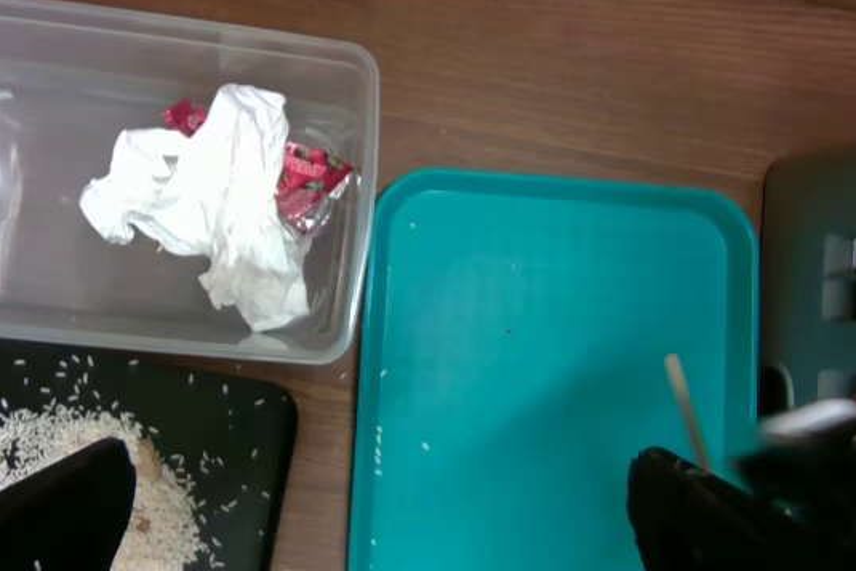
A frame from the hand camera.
The Euclidean distance from the gripper fingertips to the chopstick is 39 centimeters.
Looking down the gripper's axis, the fingertips are behind the teal tray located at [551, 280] by 29 centimeters.
To grasp the teal tray, the jaws have to slide right.
